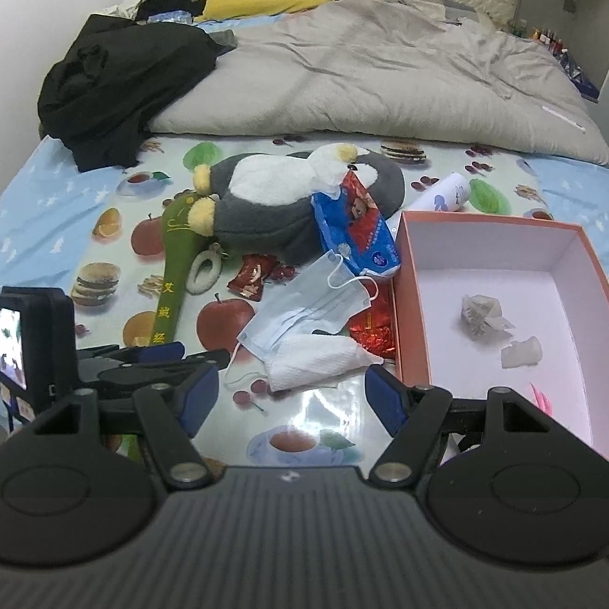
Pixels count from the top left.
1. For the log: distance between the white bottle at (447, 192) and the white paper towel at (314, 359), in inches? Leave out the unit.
13.7
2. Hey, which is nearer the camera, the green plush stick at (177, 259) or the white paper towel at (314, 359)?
white paper towel
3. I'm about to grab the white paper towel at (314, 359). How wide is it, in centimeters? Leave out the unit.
5.8
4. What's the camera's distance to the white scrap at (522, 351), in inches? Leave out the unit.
16.2
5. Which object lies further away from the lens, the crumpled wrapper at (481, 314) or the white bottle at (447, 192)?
white bottle
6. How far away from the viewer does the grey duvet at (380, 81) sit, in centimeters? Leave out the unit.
65.3
